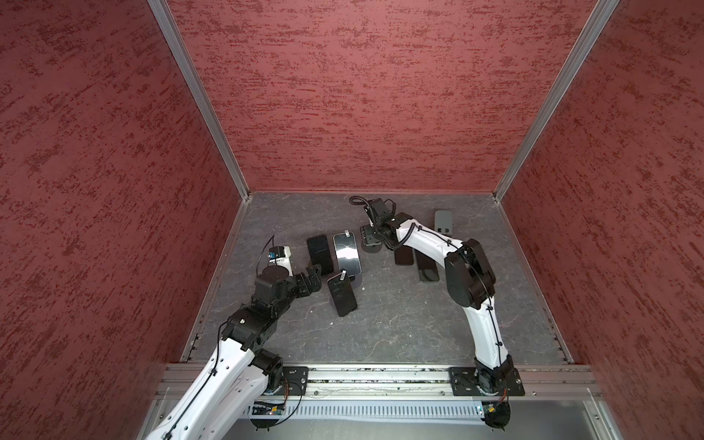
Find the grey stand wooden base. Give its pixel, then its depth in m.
(443, 218), 1.038 m
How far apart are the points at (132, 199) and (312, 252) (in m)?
0.50
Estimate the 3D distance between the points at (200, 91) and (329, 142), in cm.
46.0
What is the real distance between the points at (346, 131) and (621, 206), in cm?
84.9
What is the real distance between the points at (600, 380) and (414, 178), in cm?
89.3
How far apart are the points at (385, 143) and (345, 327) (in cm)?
69.3
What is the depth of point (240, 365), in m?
0.50
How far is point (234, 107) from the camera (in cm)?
95.1
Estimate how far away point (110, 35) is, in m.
0.59
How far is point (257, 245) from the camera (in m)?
1.05
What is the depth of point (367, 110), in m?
0.95
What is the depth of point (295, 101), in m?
0.92
